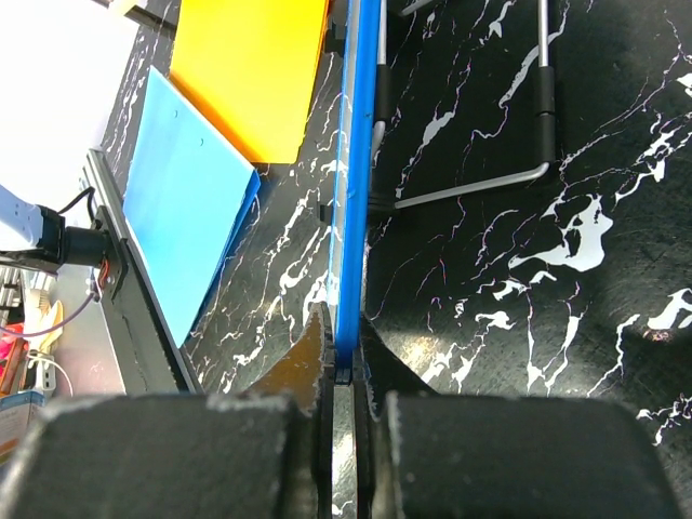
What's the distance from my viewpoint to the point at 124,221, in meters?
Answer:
The camera is 0.710 m from the point at 124,221.
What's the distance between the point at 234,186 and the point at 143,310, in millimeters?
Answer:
About 269 mm.
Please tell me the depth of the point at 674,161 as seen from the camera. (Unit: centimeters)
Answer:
Estimated at 19.7 cm.
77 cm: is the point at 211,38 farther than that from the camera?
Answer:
No.
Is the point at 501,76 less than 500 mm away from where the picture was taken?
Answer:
Yes.
